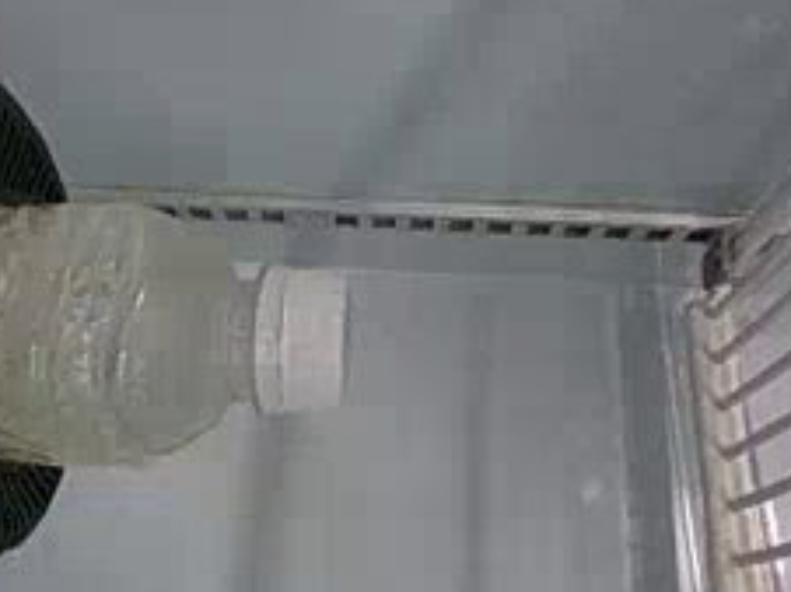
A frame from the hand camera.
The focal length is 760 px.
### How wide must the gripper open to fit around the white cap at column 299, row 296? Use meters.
0.018

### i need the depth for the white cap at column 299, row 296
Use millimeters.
157

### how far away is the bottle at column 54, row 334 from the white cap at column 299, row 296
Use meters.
0.049

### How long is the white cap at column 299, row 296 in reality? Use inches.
1.2

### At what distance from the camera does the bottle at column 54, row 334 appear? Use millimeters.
142

